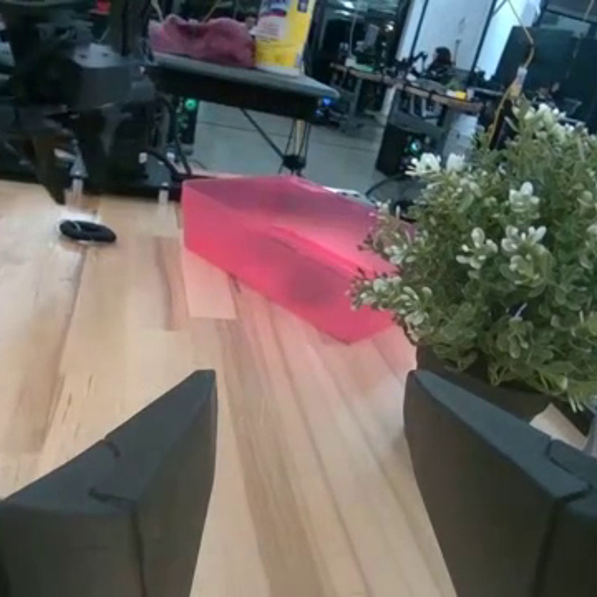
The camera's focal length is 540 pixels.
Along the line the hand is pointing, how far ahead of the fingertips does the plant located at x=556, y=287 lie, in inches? Approximately 4.9 inches.
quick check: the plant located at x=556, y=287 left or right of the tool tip Right.
